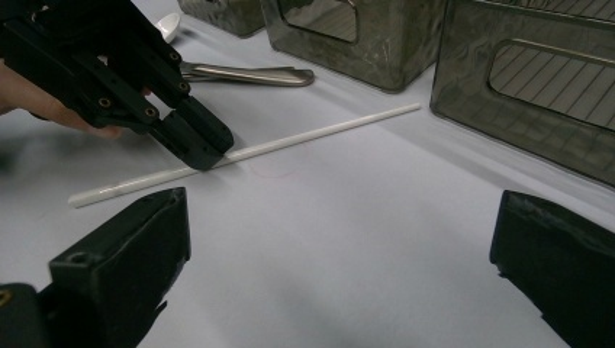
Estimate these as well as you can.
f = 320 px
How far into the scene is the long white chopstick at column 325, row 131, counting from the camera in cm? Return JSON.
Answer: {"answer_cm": 22.0}
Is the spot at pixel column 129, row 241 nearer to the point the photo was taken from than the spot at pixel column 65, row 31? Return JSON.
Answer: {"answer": true}
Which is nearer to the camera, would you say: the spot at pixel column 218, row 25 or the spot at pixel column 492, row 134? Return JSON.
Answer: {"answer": "spot at pixel column 492, row 134"}
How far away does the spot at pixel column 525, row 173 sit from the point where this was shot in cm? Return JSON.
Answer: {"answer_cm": 17.2}
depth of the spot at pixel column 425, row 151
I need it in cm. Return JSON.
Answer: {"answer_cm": 19.4}
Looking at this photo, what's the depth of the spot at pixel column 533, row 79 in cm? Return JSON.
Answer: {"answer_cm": 21.8}
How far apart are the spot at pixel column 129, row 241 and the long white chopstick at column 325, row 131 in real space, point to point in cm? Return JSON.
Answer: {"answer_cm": 17.0}
